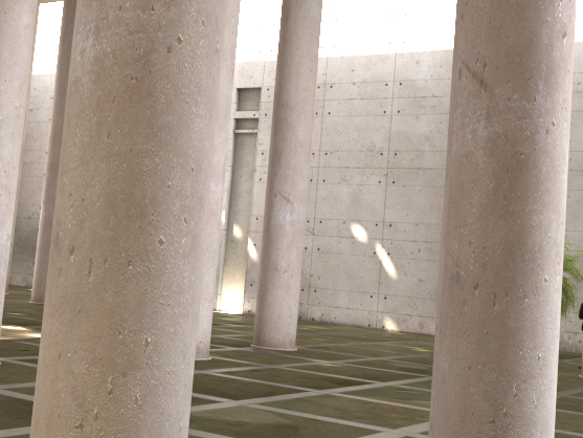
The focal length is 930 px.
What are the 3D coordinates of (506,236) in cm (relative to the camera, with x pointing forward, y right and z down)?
(596, 136, 11)

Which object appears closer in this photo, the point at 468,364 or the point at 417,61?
the point at 468,364

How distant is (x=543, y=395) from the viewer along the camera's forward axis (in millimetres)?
5993

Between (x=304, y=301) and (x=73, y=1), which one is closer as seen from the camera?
(x=73, y=1)

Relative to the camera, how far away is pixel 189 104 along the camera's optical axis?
4613mm

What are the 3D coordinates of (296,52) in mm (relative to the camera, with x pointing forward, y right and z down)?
(17562, 99, -3158)

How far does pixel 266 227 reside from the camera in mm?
17540

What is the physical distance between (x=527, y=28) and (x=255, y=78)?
24.7 m

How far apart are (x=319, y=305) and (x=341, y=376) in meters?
14.8

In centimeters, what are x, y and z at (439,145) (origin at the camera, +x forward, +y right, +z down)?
(2688, 424, -213)

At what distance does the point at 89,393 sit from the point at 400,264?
23.1 metres

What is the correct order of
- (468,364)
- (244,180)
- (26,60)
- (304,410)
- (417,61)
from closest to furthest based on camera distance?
(468,364), (304,410), (26,60), (417,61), (244,180)

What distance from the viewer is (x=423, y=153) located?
88.9 ft

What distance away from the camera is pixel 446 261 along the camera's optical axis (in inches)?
245

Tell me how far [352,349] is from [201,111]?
14746 mm

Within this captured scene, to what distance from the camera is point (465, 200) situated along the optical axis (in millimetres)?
6118

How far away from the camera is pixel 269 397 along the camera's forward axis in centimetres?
1064

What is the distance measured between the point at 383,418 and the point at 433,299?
1697cm

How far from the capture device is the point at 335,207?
2839 centimetres

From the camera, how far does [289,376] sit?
1296 centimetres

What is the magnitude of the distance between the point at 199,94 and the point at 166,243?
77 cm

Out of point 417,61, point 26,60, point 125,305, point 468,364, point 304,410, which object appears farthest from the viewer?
point 417,61

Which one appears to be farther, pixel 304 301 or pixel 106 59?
pixel 304 301
